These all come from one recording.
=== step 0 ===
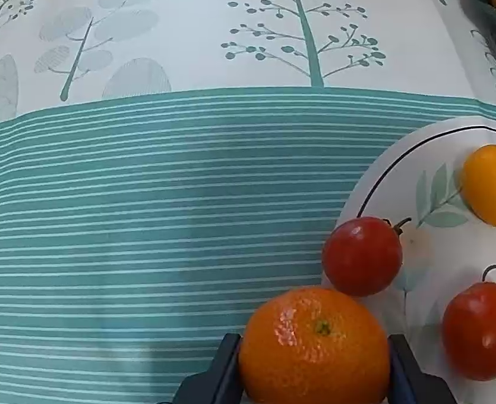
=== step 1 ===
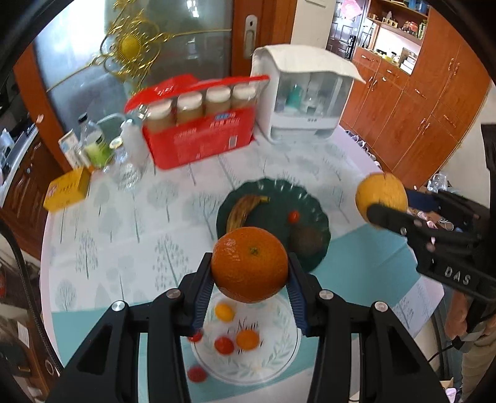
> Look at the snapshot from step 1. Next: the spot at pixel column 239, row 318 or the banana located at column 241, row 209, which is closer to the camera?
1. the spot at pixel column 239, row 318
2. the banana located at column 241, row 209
1.
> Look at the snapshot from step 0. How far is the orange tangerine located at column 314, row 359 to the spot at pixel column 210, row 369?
3.0 cm
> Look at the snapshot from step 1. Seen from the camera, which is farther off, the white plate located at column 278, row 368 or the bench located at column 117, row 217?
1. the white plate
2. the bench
2.
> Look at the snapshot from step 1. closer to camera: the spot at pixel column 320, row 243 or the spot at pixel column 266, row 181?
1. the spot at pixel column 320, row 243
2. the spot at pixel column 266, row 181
1.
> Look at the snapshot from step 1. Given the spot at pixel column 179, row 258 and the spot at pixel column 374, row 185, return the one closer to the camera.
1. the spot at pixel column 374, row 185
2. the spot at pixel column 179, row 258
1.
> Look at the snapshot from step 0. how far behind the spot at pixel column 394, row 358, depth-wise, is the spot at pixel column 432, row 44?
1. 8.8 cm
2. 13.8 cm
1.
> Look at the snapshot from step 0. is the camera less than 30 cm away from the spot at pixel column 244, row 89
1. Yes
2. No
1.
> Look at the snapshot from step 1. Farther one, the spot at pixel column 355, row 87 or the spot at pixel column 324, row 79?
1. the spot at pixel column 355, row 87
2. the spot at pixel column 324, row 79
1.
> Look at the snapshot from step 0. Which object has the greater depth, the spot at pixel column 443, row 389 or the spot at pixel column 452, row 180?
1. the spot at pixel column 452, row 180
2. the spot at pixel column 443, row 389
1.
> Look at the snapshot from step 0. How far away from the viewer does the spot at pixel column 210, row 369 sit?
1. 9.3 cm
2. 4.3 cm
1.
